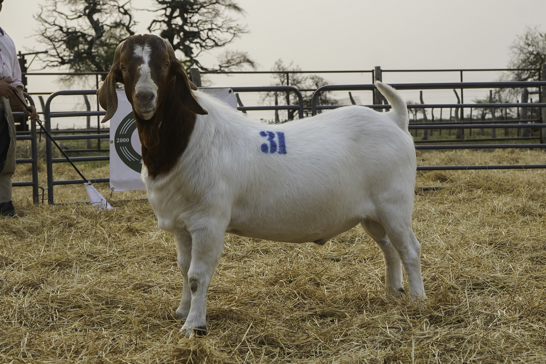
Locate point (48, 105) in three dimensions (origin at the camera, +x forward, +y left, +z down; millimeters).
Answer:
(5703, 2912, -994)

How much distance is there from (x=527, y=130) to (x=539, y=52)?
864cm

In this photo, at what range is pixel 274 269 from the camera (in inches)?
129

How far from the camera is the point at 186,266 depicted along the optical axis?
7.84 ft

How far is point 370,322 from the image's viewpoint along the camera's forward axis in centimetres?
228

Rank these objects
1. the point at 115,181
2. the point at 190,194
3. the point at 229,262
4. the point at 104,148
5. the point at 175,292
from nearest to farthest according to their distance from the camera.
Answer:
the point at 190,194 → the point at 175,292 → the point at 229,262 → the point at 115,181 → the point at 104,148

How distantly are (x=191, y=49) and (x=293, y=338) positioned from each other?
22.2 m

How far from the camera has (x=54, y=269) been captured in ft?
11.1

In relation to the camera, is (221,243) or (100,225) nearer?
(221,243)

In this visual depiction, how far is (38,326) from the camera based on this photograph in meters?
2.37

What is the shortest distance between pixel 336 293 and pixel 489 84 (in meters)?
5.17

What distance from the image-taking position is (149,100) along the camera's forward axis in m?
1.97

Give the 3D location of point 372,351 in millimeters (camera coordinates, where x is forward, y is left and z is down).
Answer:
(1967, -445, 759)

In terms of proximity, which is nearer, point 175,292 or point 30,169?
point 175,292

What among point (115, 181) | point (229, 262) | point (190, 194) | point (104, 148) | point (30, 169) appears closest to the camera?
point (190, 194)

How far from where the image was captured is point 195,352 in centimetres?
193

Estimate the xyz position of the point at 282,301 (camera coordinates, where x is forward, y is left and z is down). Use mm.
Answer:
(2699, -55, 736)

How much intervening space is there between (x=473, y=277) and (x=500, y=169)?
5393 millimetres

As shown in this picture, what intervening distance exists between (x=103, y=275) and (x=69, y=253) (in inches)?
26.2

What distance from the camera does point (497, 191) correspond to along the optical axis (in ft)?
19.0

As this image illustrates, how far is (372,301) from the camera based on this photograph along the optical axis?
2656 mm

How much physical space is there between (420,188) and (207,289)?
4.49m
